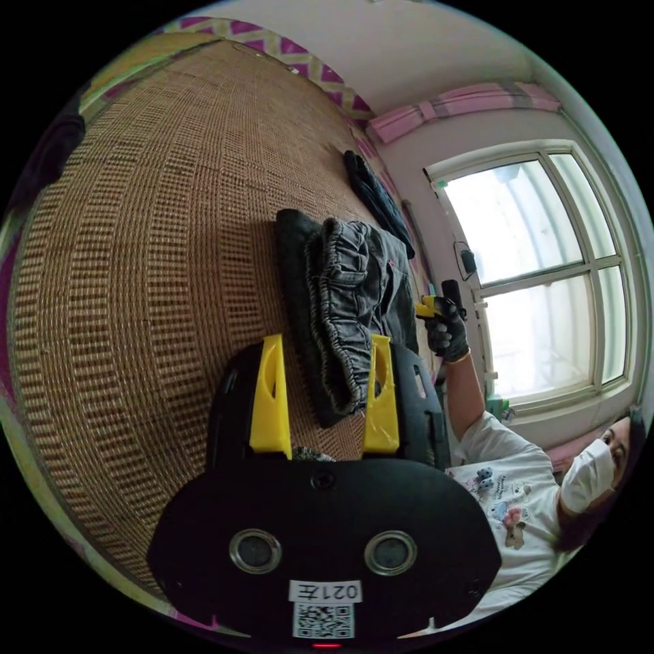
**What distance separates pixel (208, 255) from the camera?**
~14.5 cm

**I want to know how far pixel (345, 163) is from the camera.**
~47.5 cm

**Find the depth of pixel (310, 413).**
~20.6 cm

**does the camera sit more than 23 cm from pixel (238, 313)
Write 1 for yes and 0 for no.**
0

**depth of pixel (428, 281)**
~116.7 cm

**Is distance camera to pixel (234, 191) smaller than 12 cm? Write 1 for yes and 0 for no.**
0

